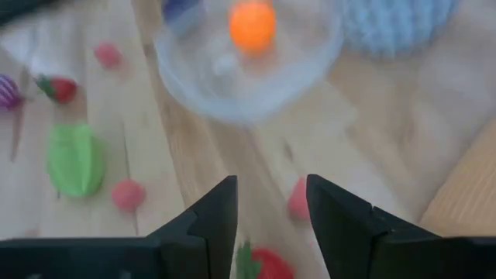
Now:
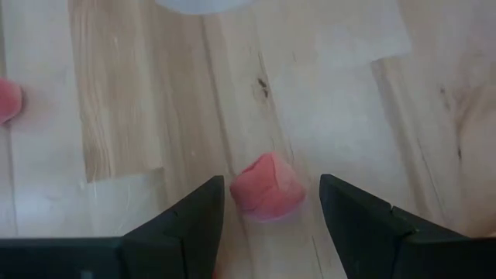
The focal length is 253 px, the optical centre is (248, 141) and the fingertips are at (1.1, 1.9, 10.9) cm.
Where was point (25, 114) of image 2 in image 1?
[145, 201]
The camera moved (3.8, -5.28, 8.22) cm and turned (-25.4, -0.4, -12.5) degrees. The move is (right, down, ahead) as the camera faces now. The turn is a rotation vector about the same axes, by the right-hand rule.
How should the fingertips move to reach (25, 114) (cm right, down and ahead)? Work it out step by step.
In image 1: (145, 201)
Lens distortion: small
Without the rotation = (145, 201) rotated by (25.4, 0.4, 12.5) degrees = (147, 64)
Shift in x = 147 - 25 = 122 px
Pixels from centre = 147 - 248 = -101 px
Depth = (focal length × move right - pixels from centre × move ahead) / shift = (253 × 3.8 - (-101) × 8.22) / 122 = (961.4 - (-830.22)) / 122 = 1791.62 / 122 = 14.7 cm
Right of the camera ≈ -13.2 cm
Down from the camera ≈ -1.6 cm
Offset = (right, down, depth) - fingertips = (-13.2, -1.6, 14.7) - (1.1, 1.9, 10.9) = (-14.3, -3.5, 3.8) cm
Would the fingertips close on that exact spot? no
